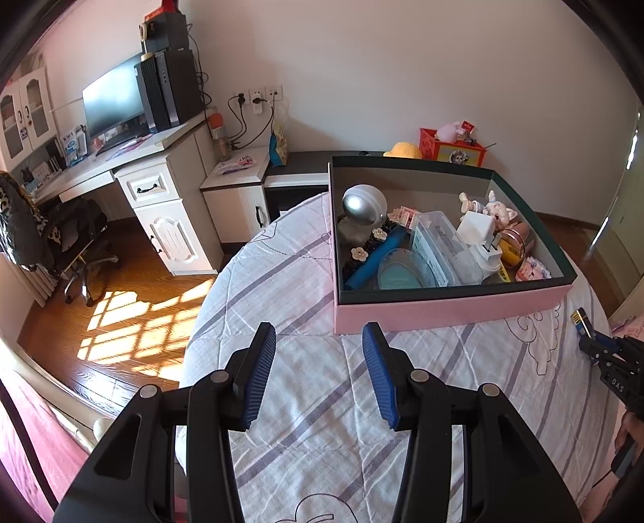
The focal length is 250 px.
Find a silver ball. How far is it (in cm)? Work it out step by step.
Location: (362, 205)
Edge pixels: (341, 201), (387, 208)
Span in pixels = √((387 − 341)² + (208 − 201)²) = 47 px
Physical span ≈ 4.6 cm
Distance from the camera = focal length × physical span / span in pixels = 250 × 4.6 / 47 = 24.5 cm
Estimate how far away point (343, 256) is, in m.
0.244
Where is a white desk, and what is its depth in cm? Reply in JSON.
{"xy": [153, 193], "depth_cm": 83.0}
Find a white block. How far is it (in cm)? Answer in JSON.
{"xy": [476, 229], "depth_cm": 23.7}
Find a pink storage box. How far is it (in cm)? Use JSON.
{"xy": [442, 309], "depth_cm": 18.3}
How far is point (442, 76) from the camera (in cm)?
89.1
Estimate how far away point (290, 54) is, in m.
0.866
